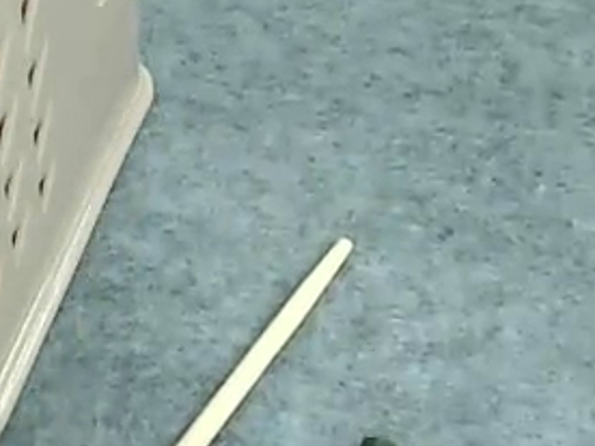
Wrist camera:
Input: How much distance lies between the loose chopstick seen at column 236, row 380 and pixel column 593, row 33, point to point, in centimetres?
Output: approx. 18.2 cm
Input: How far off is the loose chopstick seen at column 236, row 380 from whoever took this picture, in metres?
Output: approx. 0.213 m
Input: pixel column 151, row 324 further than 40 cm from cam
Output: no
